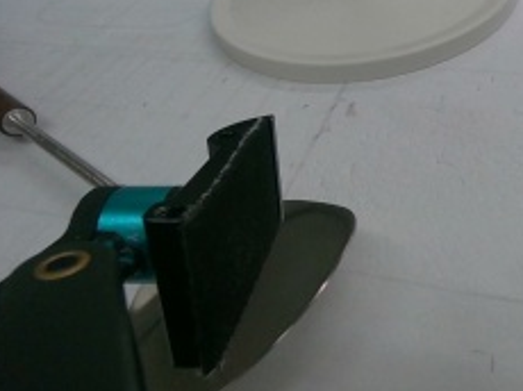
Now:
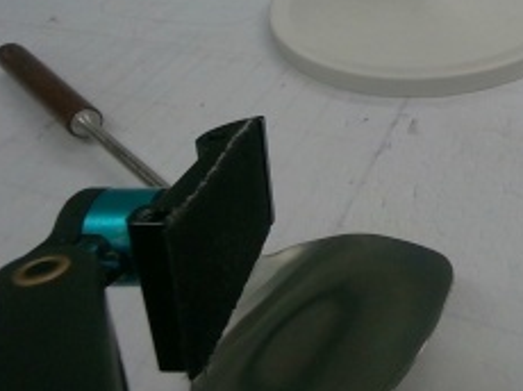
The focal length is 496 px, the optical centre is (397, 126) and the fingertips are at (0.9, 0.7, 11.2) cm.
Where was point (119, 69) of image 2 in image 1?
[59, 76]
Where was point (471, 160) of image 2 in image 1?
[406, 136]
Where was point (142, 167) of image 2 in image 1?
[86, 167]
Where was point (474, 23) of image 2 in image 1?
[408, 8]
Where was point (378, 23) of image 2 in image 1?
[316, 14]
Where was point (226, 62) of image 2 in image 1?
[168, 62]
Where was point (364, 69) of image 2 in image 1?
[303, 58]
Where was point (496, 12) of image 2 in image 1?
out of view
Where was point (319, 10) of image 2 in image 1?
[259, 5]
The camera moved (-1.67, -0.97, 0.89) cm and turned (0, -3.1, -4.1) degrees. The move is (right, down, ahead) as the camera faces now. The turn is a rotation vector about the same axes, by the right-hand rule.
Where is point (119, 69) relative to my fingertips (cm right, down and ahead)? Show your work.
Same point in image 1: (59, 76)
Lens distortion: small
Without the rotation = (59, 76) rotated by (0, 3.1, 4.1) degrees = (101, 55)
Parallax in x = 101 - 119 = -18 px
Pixels from centre = 101 - 397 = -296 px
Depth = (focal length × move right - pixels from centre × move ahead) / parallax = (496 × (-1.67) - (-296) × 0.89) / (-18) = (-828.32 - (-263.44)) / (-18) = -564.88 / (-18) = 31.4 cm
Right of the camera ≈ -17.8 cm
Down from the camera ≈ -3.6 cm
Offset = (right, down, depth) - fingertips = (-17.8, -3.6, 31.4) - (0.9, 0.7, 11.2) = (-18.7, -4.3, 20.2) cm
Between the fingers? no
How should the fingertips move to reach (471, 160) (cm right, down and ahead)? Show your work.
Same point in image 1: (406, 136)
Lens distortion: small
Without the rotation = (406, 136) rotated by (0, 3.1, 4.1) degrees = (432, 138)
Parallax in x = 432 - 471 = -39 px
Pixels from centre = 432 - 397 = 35 px
Depth = (focal length × move right - pixels from centre × move ahead) / parallax = (496 × (-1.67) - 35 × 0.89) / (-39) = (-828.32 - 31.15) / (-39) = -859.47 / (-39) = 22.0 cm
Right of the camera = (x - centre x) × depth / focal length = (471 - 397) × 22.0 / 496 = 3.3 cm
Down from the camera = (y - centre y) × depth / focal length = (160 - 126) × 22.0 / 496 = 1.5 cm
Offset = (right, down, depth) - fingertips = (3.3, 1.5, 22.0) - (0.9, 0.7, 11.2) = (2.4, 0.8, 10.8) cm
Between the fingers? no
